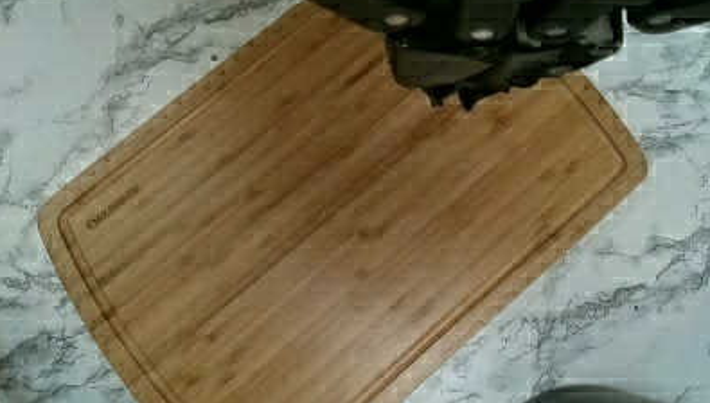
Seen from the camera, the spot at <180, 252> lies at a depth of 428 millimeters.
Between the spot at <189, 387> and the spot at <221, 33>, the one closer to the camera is the spot at <189, 387>.
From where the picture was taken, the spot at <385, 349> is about 407 millimeters away.
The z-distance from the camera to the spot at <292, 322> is 413 millimeters.
